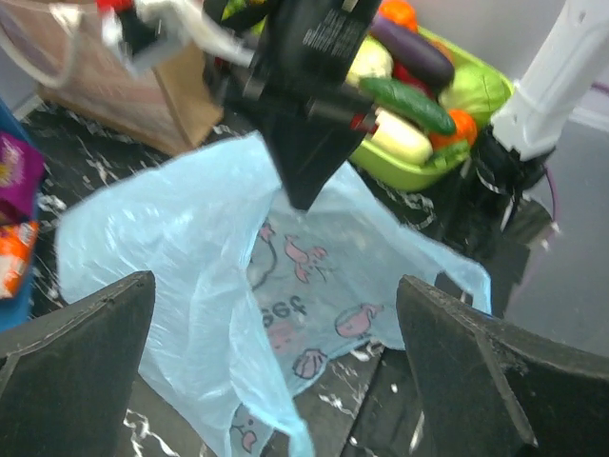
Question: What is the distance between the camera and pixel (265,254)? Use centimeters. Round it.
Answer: Approx. 52 cm

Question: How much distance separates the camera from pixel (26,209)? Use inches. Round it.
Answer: Approx. 21 in

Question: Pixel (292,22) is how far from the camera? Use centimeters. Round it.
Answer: Approx. 21 cm

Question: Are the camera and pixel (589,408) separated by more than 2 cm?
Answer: Yes

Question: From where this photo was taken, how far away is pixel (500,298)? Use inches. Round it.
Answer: Approx. 22 in

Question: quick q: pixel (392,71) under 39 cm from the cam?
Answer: No

